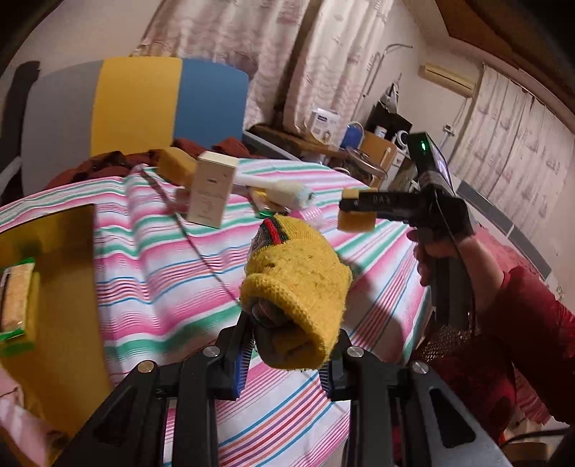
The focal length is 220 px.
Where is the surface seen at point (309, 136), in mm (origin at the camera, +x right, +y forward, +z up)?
(158, 1148, 660)

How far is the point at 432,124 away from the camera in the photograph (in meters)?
2.074

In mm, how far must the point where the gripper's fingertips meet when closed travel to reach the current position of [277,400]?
87

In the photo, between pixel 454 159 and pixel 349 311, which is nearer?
pixel 349 311

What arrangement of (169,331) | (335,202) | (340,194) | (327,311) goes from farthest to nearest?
(340,194) > (335,202) > (169,331) > (327,311)

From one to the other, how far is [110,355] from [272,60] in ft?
4.703

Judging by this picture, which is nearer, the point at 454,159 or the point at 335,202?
the point at 335,202

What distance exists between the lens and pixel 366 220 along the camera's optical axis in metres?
0.290

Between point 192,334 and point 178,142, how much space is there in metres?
0.787

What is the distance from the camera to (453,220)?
15.8 cm

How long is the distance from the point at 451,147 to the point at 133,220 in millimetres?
3329

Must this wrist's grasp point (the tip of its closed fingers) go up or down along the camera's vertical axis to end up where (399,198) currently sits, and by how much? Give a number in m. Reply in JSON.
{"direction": "up", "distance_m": 0.088}

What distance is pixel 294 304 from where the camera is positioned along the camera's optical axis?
7.1 cm

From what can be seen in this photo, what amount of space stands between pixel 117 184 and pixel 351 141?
2.102 m

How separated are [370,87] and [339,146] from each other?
0.799 metres

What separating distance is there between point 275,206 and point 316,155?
0.970 m

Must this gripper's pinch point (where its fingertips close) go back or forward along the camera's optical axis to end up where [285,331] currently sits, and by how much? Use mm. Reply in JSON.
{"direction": "back", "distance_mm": 48}

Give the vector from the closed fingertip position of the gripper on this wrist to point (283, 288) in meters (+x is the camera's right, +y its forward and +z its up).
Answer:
(0.000, -0.057, 0.022)

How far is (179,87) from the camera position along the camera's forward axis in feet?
2.230

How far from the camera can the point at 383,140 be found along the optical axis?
1.952 m

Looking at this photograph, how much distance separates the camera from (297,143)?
1.030m

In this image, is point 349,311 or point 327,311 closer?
point 327,311

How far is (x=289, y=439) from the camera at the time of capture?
125 mm

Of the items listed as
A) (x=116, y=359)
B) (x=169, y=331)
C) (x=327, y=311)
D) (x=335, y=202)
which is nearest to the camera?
(x=327, y=311)

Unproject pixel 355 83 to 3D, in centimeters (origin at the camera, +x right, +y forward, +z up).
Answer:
(60.0, 134.8, 137.4)

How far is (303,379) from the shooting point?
6.64 inches

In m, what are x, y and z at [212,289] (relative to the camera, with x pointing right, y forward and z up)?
(-0.072, 0.217, -0.039)
